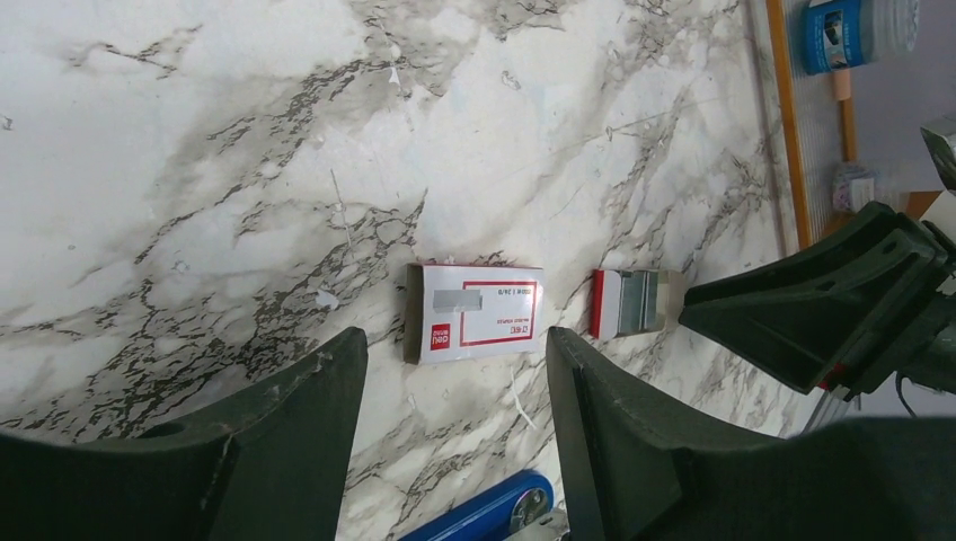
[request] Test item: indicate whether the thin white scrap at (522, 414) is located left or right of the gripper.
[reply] Right, that's it.
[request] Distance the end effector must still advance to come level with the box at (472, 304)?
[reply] Looks like 3.9 centimeters.
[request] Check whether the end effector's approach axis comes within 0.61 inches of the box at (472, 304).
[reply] No.
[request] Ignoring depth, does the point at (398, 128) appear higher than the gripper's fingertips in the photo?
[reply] Yes.
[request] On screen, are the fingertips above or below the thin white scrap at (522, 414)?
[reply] The fingertips appear above the thin white scrap at (522, 414) in the photo.
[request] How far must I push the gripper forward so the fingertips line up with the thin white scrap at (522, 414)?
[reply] The thin white scrap at (522, 414): 2.2 centimeters.
